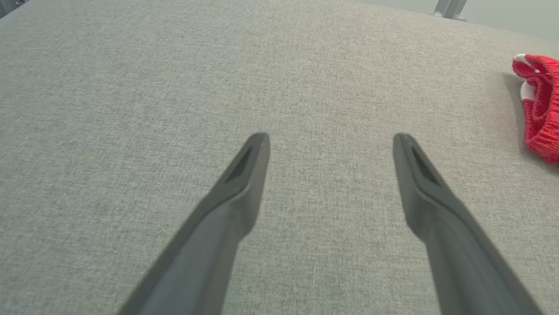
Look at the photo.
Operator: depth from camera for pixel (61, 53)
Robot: 24.4 cm
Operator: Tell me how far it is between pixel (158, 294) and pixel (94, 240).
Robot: 11.9 cm
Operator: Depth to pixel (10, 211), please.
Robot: 17.0 cm
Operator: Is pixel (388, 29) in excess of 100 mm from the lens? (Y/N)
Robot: Y
